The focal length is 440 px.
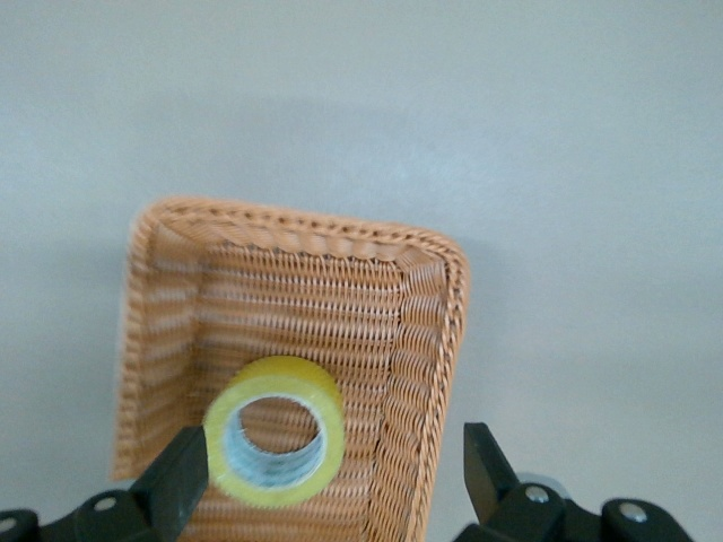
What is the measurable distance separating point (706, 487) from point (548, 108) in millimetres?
387

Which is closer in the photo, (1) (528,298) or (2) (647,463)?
(1) (528,298)

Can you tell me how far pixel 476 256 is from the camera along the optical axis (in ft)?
1.230

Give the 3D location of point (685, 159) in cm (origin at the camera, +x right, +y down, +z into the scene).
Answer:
(27.7, -9.8, 37.4)

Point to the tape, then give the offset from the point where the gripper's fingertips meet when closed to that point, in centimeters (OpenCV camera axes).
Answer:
(275,443), offset (-6.8, 9.1, 22.1)

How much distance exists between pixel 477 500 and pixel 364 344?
9.74 inches

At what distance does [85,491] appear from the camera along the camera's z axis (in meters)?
0.378

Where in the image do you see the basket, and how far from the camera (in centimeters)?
(424, 339), 34.8 centimeters

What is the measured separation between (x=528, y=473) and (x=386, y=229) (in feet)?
0.893

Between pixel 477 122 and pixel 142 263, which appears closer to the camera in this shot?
pixel 142 263

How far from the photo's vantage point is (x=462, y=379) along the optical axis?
0.388 meters

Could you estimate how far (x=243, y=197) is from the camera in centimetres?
35.8

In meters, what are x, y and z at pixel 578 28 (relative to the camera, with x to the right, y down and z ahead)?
(0.176, -0.200, 0.355)

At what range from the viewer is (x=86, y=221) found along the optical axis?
0.352 meters

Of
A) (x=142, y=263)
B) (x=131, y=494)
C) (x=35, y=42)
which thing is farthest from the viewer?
(x=35, y=42)

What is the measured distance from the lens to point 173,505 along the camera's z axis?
0.122 metres

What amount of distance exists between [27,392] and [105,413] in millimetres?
66

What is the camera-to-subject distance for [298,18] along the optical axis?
34.2 cm

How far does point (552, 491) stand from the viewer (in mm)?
105
